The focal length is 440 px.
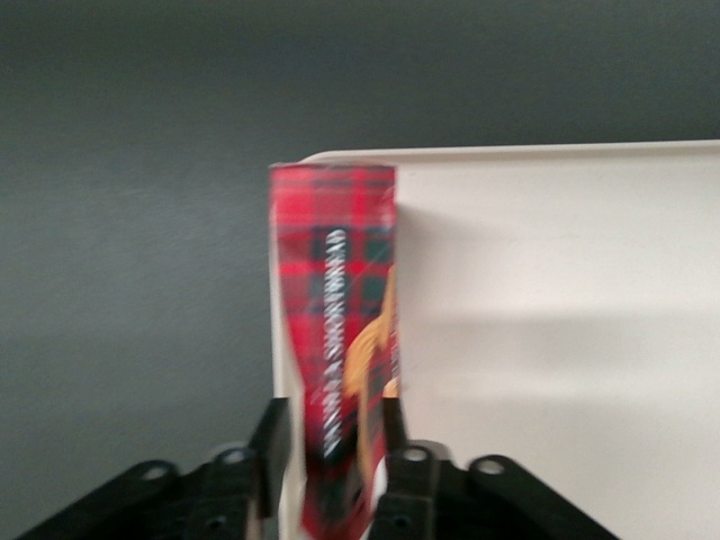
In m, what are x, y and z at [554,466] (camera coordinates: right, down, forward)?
(0.106, 0.106, 0.241)

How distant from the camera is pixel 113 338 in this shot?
24.2cm

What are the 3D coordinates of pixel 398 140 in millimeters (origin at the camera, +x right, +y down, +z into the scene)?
(19, -74, 238)

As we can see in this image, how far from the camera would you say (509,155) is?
9.24 inches

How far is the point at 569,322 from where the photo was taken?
24.0 centimetres

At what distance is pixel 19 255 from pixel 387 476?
0.809 feet

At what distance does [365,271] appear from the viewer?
14.8cm

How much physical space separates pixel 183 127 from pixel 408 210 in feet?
0.435

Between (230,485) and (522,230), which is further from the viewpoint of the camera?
(522,230)

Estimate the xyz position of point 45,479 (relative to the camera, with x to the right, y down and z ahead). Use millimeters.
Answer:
(-177, 114, 242)

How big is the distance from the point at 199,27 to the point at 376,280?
0.626 feet

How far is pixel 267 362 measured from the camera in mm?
242

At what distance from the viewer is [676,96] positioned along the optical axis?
236 millimetres

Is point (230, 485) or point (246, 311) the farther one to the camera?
point (246, 311)

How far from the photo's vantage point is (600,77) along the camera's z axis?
23.6cm

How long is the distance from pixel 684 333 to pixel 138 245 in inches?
12.07

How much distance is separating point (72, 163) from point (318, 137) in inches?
5.43

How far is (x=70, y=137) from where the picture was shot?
24.1cm

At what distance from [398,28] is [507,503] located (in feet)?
0.767

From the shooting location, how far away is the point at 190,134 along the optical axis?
0.788 feet

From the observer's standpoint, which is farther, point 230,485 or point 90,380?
point 90,380
